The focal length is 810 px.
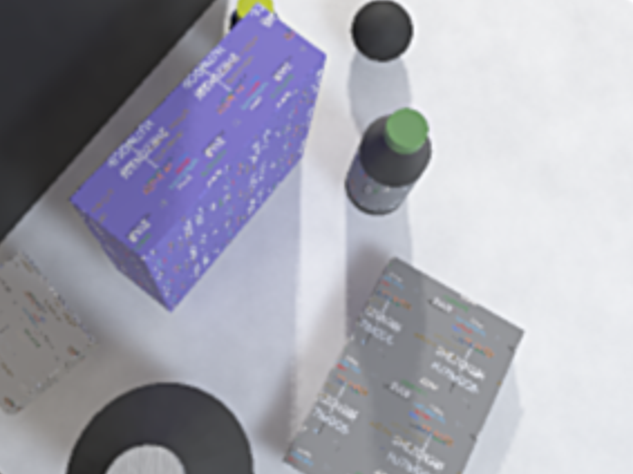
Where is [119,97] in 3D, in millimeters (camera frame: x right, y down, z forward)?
(-164, -118, 668)

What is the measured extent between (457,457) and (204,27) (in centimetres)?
41.5

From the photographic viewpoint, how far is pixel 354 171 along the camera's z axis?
63.3 cm

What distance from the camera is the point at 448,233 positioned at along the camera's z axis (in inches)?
27.07

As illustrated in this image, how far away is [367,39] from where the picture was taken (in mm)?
675

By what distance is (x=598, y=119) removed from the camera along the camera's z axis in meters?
0.73

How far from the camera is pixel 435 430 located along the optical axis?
61.9cm

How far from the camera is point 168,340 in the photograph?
64.6 cm

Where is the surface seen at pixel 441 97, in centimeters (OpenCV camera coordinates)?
(11.3, -12.8, 71.7)

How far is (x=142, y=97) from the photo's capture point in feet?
2.26

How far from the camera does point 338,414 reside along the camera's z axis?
0.61m

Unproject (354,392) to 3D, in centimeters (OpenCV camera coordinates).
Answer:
(2.9, 11.3, 61.9)

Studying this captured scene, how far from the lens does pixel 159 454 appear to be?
1.081 feet
